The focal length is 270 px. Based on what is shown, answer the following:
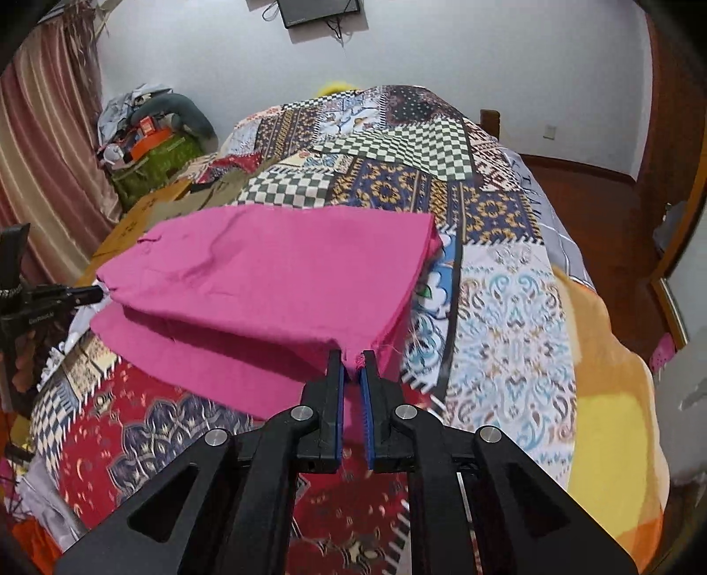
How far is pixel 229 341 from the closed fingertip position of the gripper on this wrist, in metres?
0.086

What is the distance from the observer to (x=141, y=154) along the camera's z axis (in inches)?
43.93

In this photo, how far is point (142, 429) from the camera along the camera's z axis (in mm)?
117

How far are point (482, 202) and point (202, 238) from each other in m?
0.350

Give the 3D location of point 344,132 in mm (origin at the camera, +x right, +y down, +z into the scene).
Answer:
(1, -372, 551)

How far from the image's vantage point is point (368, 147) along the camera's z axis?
0.402m

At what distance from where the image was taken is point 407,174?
37.1cm

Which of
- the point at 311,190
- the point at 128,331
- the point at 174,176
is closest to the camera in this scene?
the point at 128,331

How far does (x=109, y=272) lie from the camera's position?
0.695 ft

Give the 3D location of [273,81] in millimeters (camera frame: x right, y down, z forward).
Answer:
(-405, -1215, 1173)

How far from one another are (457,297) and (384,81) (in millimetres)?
1448

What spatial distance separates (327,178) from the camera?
14.04 inches

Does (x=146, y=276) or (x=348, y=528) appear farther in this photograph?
(x=146, y=276)

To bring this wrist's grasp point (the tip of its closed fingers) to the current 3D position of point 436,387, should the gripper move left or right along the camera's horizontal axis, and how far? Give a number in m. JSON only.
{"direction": "right", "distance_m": 0.069}

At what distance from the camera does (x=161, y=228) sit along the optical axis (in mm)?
268

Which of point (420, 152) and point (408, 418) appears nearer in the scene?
point (408, 418)

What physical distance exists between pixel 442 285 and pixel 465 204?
0.534ft

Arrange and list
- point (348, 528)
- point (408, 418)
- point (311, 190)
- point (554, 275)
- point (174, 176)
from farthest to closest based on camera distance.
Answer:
point (174, 176)
point (311, 190)
point (554, 275)
point (348, 528)
point (408, 418)

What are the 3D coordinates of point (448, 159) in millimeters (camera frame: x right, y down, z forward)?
(174, -224, 392)

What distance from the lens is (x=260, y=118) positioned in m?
0.699

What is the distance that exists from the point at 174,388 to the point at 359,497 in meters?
0.132

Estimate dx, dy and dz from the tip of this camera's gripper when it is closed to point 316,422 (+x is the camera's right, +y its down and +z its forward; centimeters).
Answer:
(-0.9, 0.2, -5.5)

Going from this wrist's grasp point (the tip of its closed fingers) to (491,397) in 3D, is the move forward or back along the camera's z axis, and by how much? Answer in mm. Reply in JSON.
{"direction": "forward", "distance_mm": 33}

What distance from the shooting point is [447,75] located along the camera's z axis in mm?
1021

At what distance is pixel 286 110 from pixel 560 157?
1.679m

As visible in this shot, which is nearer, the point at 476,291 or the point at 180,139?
the point at 476,291

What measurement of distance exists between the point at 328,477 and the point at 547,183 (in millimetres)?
1742
